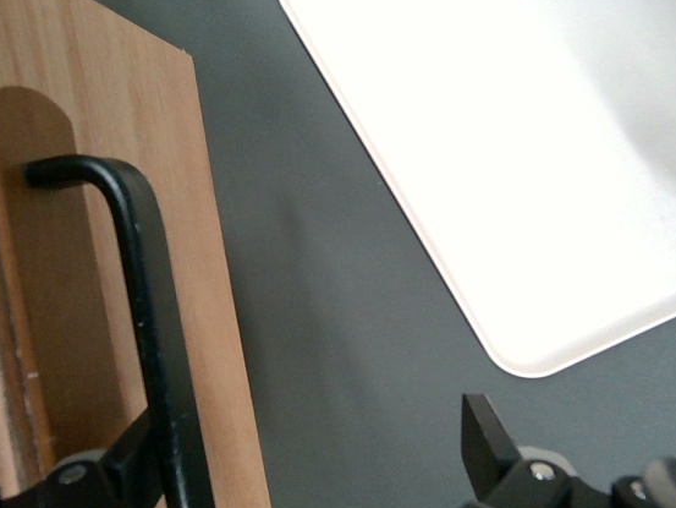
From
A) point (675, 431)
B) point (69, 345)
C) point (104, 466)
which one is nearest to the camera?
point (104, 466)

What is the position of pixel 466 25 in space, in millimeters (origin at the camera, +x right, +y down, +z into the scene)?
(97, -172, 346)

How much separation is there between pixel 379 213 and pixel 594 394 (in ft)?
0.71

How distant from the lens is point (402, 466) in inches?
16.08

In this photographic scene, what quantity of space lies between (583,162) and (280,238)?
24.7cm

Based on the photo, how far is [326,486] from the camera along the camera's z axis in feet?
1.41

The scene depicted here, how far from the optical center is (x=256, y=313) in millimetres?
426

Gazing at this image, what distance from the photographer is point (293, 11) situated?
37.6 centimetres

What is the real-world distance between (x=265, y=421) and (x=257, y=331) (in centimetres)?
8.6

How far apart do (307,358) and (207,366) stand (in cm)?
21.0

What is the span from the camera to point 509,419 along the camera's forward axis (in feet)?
1.25

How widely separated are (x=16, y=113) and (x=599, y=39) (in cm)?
35.6

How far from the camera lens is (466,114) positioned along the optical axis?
1.164 ft

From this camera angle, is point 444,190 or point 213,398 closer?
point 213,398

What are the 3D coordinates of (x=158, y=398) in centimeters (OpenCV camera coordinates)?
(-4.5, 3.6, 12.0)

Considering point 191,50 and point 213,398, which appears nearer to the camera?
point 213,398

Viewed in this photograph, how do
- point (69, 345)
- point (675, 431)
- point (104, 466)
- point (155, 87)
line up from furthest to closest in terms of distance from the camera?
point (675, 431)
point (155, 87)
point (69, 345)
point (104, 466)

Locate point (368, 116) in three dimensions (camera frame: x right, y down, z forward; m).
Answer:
(0.024, -0.110, 0.373)

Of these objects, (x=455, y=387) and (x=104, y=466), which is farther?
(x=455, y=387)

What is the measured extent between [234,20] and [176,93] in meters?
0.20

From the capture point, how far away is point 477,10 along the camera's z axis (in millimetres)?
343

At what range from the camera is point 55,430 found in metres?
0.13

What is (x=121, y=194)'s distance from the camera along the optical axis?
0.12 meters
